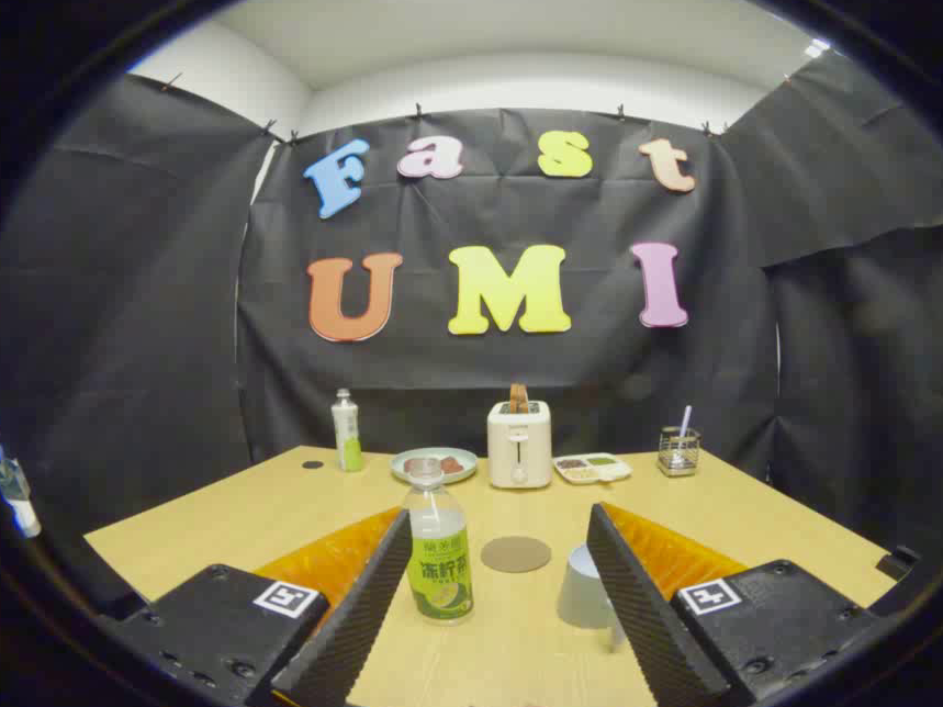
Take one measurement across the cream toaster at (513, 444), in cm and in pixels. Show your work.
True span ≈ 11.9 cm
Edges: (487, 444), (550, 444)
Span in the image = 550 - 487 = 63 px
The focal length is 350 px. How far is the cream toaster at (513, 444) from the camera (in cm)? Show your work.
Distance = focal length × true span / span in the image = 350 × 11.9 / 63 = 66.1 cm
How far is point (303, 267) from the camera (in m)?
0.982
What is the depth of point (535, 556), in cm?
40.1
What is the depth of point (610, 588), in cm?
10.0
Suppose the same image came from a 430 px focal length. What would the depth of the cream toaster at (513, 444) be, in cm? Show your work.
Distance = focal length × true span / span in the image = 430 × 11.9 / 63 = 81.2 cm
